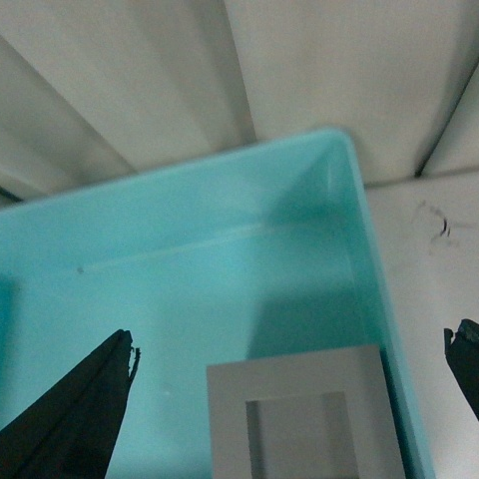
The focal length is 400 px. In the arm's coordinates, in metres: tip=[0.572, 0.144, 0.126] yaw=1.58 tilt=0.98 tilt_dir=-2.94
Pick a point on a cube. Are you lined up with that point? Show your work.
Cube: at (298, 418)
Going straight down, the gripper lands at: (317, 378)
Gap right in the picture: about -0.012 m
Gap up in the picture: about -0.019 m
Picture right, in the arm's axes = (cos(yaw), sin(yaw)) = (cos(1.58), sin(1.58)) = (-0.009, 1.000)
Picture up, in the arm's axes = (-sin(yaw), cos(yaw)) = (-1.000, -0.009)
Move = gap right * picture right + gap up * picture up = -0.012 * (-0.009, 1.000) + (-0.019) * (-1.000, -0.009) = (0.019, -0.012) m
Target = tip + move = (0.572, 0.144) + (0.019, -0.012) = (0.591, 0.132) m
Distance to move = sqrt(0.019^2 + (-0.012)^2) = 0.022 m
Lined up (within 0.02 m)? 0.022 >= 0.02, so no
